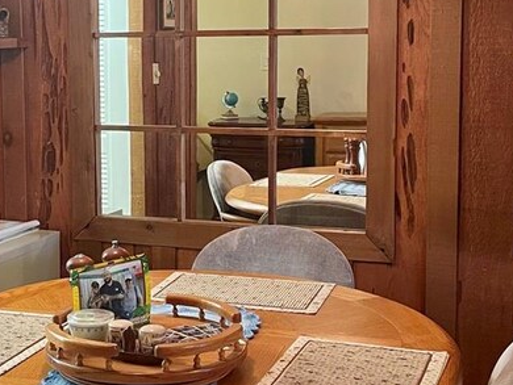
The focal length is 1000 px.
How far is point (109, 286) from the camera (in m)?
1.949
